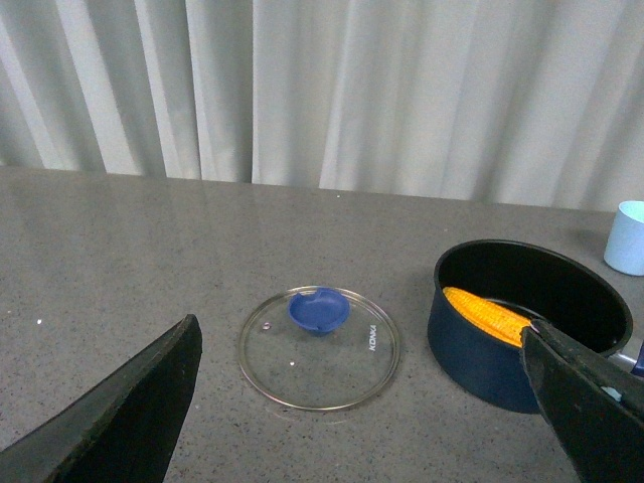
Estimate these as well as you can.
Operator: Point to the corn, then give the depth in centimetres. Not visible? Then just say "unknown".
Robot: (487,315), 36.1 centimetres
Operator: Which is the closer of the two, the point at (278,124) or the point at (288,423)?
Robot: The point at (288,423)
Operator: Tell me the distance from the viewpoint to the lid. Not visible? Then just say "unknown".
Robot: 42.3 centimetres
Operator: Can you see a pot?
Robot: Yes
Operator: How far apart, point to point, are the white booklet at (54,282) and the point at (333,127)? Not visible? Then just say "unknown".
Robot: unknown
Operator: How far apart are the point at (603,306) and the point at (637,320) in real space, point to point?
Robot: 13.8 centimetres
